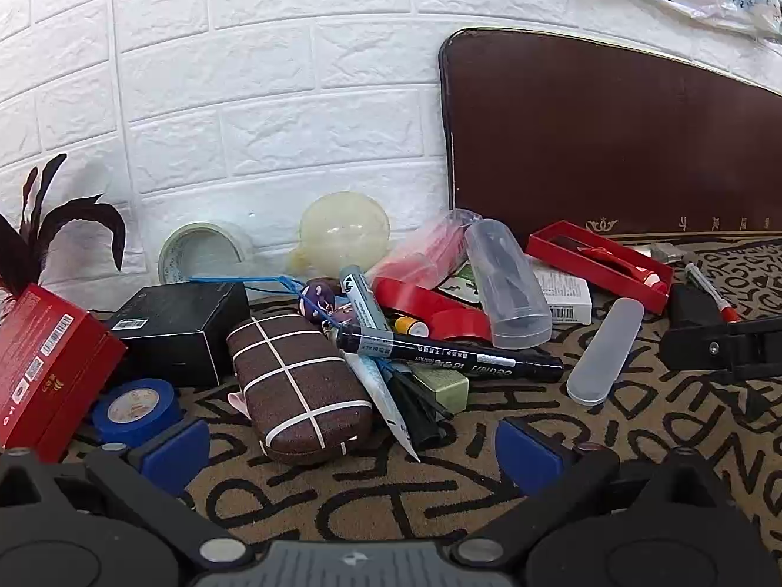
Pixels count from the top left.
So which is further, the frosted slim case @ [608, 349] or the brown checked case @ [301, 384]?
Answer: The frosted slim case, I'd say.
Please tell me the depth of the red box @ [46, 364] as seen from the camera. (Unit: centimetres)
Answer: Maybe 20.3cm.
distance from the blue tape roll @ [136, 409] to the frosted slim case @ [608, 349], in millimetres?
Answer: Estimated: 303mm.
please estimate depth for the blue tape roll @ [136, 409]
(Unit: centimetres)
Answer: 23.0cm, roughly.
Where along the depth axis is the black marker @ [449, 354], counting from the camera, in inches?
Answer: Maybe 9.1in.
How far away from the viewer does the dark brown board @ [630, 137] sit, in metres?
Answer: Depth: 0.384m.
